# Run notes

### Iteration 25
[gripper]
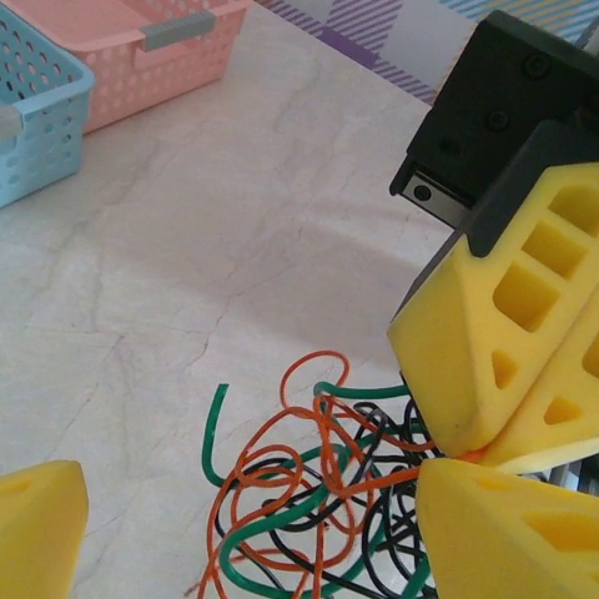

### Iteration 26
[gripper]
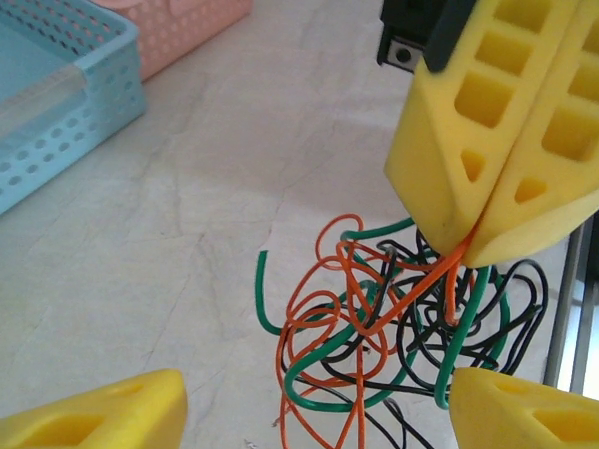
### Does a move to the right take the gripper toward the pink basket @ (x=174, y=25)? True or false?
false

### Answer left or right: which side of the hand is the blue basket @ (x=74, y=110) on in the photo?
left

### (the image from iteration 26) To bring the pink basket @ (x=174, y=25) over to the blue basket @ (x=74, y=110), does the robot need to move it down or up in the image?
down

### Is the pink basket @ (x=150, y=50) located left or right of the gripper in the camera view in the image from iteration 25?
left

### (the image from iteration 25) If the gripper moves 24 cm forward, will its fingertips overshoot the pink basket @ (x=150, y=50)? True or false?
false

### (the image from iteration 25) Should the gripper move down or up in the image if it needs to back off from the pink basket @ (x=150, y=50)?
down

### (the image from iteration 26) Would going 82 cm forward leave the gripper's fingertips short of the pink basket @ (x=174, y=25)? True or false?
false

